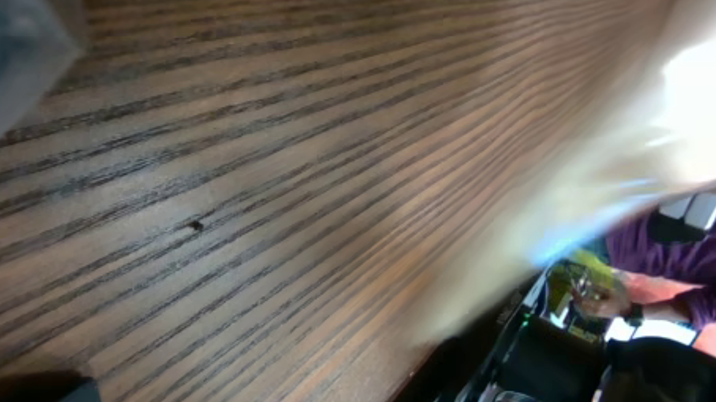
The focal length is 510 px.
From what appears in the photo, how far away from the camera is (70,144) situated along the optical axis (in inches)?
2.86

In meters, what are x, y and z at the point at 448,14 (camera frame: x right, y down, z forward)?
(0.027, -0.056, 0.156)

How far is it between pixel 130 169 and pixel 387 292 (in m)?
0.146

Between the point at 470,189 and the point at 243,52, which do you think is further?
the point at 470,189

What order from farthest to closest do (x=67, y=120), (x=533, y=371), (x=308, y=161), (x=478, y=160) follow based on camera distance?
(x=533, y=371), (x=478, y=160), (x=308, y=161), (x=67, y=120)

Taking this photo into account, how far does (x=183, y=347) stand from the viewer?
4.46 inches

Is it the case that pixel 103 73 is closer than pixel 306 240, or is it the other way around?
pixel 103 73

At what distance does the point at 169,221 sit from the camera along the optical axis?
0.095 meters

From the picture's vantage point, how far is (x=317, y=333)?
17.1 cm

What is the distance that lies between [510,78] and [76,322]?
199 mm

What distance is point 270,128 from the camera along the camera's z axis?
0.109 m

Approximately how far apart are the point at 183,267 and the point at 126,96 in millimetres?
39

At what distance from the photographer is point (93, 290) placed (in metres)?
0.086

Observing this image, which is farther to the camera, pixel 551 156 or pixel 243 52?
pixel 551 156

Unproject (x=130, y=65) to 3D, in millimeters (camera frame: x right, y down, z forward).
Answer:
(-34, -20, 76)

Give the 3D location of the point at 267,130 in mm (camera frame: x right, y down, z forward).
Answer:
(-19, -15, 108)

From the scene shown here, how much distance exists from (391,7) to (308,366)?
11.8cm

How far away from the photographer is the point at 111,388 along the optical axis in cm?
9.9

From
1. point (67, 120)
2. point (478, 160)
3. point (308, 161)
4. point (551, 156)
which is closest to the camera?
point (67, 120)

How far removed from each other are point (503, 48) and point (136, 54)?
6.49 inches

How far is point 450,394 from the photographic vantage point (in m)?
0.310

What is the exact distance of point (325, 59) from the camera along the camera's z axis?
0.115 m
